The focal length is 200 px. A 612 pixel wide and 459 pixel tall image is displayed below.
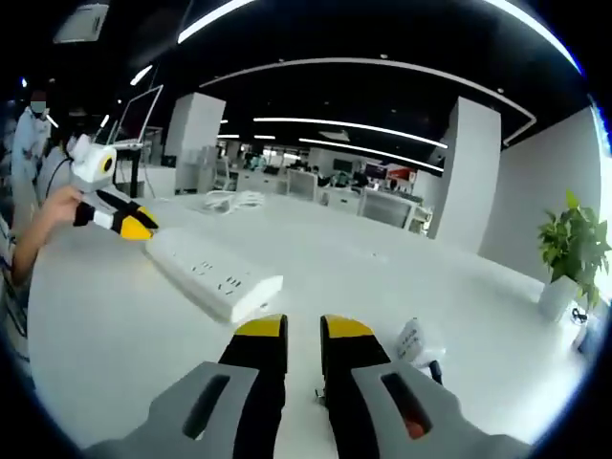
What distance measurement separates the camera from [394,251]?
0.537m

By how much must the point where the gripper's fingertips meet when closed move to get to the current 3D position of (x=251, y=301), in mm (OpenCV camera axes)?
(-67, 21, 73)

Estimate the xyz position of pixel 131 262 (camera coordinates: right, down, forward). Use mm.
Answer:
(-251, 48, 212)

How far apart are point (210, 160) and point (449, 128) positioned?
422.5 cm

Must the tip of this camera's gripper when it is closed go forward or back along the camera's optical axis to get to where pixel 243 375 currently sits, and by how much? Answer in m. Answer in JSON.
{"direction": "back", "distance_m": 0.072}

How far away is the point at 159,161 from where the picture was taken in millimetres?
4005

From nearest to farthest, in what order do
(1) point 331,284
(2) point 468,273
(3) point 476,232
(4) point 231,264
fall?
1. (4) point 231,264
2. (1) point 331,284
3. (2) point 468,273
4. (3) point 476,232

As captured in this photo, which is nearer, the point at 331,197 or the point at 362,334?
the point at 362,334

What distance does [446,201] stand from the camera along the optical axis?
6.778 ft

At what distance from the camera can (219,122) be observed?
421.4cm

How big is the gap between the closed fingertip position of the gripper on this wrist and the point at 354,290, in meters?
0.188

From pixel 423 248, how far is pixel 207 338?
73.2 centimetres

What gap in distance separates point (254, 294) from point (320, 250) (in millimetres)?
252

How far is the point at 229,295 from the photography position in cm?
18.6

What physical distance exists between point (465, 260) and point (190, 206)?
3.300 feet

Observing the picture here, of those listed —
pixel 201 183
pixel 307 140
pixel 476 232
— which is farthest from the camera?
pixel 307 140

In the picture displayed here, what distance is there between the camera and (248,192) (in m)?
0.645

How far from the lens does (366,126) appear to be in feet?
12.864

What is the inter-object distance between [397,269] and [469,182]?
2491mm

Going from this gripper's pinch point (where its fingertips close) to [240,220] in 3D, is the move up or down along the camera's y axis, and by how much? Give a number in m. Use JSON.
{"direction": "up", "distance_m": 0.080}

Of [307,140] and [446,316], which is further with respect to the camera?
[307,140]

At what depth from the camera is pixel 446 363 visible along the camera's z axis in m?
0.150

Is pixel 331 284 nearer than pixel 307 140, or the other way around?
pixel 331 284

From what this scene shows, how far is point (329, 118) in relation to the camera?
4.138 meters

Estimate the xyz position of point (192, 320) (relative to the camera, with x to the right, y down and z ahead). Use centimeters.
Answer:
(-11.2, 9.2, 16.7)

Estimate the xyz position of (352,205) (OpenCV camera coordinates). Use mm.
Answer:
(563, -287, 2319)

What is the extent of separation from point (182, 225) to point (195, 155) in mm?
4527
